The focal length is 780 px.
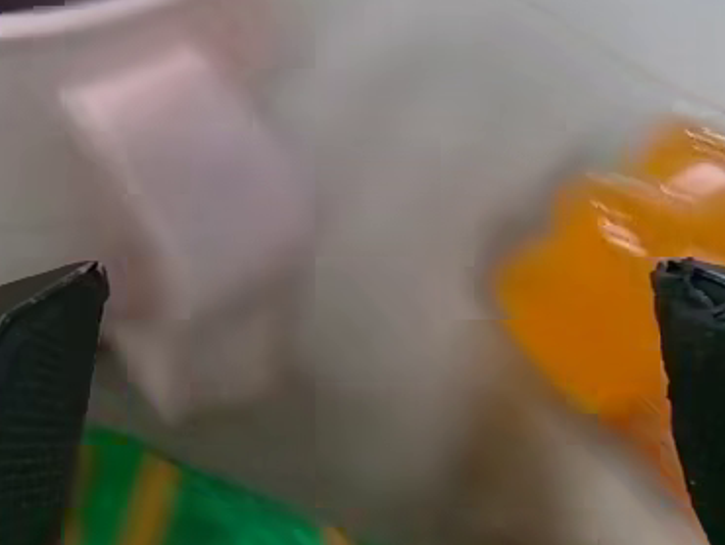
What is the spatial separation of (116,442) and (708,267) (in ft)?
0.261

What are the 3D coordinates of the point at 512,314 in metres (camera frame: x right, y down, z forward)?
(0.028, 0.008, 0.150)

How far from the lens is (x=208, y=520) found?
0.336 feet

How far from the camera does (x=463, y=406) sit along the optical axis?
0.139 meters

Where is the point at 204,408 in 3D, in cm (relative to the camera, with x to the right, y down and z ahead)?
(-2.4, 2.1, 11.9)

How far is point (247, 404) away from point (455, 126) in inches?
3.35

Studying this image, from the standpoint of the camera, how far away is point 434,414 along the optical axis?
0.137 metres

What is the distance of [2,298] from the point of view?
0.080 m

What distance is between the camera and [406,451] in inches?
5.18

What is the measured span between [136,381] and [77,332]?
3.4 centimetres

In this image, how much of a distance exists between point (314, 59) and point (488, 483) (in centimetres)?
9.8

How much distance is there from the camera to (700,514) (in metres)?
0.090

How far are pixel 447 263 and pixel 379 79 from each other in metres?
0.051

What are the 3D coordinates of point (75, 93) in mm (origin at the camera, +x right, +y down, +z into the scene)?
(-35, -22, 90)

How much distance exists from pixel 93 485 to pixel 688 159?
125 mm

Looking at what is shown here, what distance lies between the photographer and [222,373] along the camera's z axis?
0.121 metres

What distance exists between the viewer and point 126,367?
0.121 meters

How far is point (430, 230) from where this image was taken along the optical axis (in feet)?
0.512
